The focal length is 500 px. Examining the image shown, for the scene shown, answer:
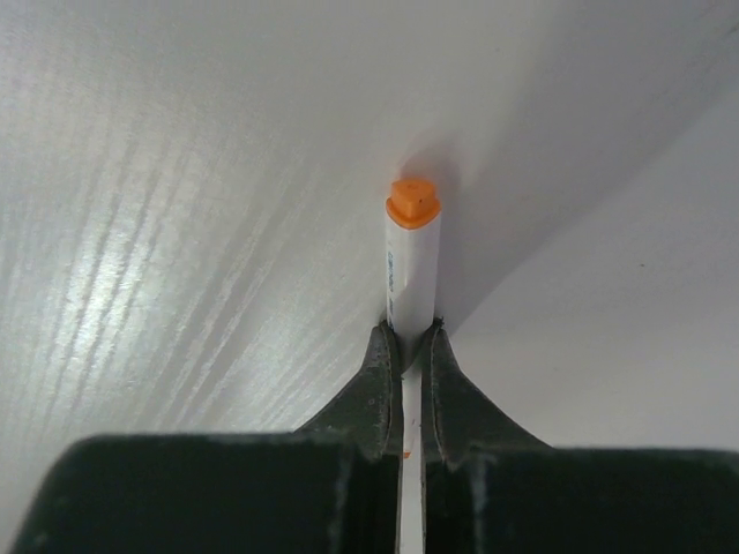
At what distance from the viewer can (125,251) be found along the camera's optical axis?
135 mm

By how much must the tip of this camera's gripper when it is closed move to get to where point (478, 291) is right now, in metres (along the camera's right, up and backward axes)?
(0.018, 0.013, 0.010)

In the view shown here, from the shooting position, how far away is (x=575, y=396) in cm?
16.9

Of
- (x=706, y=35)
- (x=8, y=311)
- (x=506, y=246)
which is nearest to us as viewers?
(x=706, y=35)

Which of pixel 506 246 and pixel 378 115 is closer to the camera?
pixel 378 115

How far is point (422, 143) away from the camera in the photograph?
111 millimetres

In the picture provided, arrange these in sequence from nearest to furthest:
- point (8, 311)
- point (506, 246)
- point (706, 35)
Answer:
point (706, 35) < point (506, 246) < point (8, 311)

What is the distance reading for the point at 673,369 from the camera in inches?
6.24

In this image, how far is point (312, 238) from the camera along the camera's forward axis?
130 millimetres

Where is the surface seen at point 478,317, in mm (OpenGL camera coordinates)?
(33, -12, -146)

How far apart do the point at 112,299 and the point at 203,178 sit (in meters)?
0.05

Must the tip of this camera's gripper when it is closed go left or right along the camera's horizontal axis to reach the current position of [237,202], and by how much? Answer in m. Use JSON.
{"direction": "left", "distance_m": 0.045}

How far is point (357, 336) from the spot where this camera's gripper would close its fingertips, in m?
0.02

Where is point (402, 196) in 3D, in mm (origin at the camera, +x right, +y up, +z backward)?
(8, 18, -112)

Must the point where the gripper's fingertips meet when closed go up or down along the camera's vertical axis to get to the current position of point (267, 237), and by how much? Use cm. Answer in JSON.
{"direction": "up", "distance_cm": 2.7}

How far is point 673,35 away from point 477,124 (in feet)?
0.14

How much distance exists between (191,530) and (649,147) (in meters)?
0.12

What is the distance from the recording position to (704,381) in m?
0.16

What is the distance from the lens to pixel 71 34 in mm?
101

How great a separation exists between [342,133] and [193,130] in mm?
32

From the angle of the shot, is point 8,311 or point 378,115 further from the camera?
point 8,311

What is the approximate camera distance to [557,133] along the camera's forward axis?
108 mm

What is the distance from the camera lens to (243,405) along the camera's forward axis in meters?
0.18

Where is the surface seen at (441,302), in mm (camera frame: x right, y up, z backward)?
(21, -7, -142)

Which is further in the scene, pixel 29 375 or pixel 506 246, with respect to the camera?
pixel 29 375

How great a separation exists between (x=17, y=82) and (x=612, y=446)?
0.703 ft

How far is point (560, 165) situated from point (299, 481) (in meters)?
0.10
